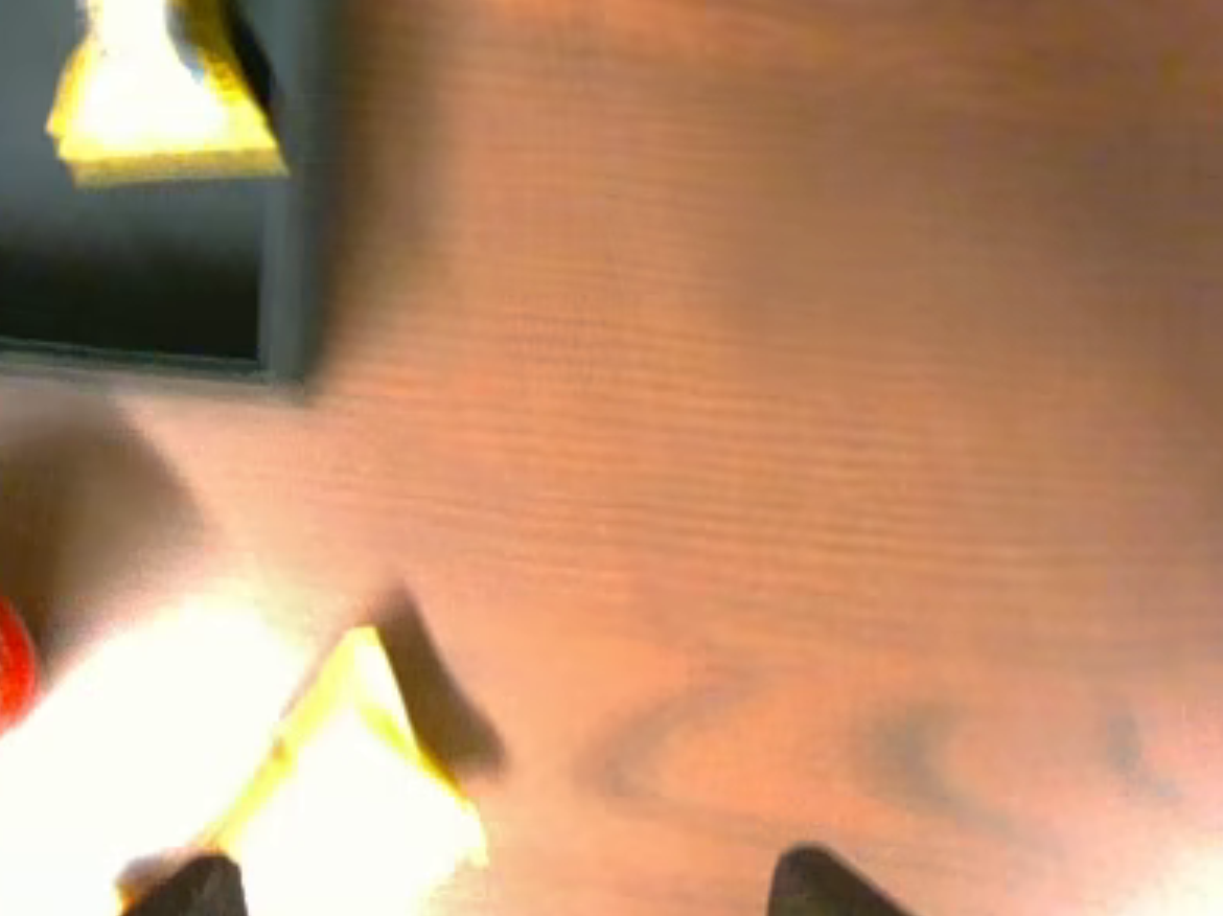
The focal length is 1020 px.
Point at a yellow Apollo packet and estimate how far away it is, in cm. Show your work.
Location: (161, 117)
Edge pixels: (61, 89), (249, 89)
Apparent span = 249 - 61 = 188 px
Actual span: about 4.7 cm
Distance = focal length * actual span / apparent span = 1020 * 4.7 / 188 = 25.5 cm
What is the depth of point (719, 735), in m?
0.320
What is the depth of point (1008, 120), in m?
0.304
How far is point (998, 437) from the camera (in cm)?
31.6
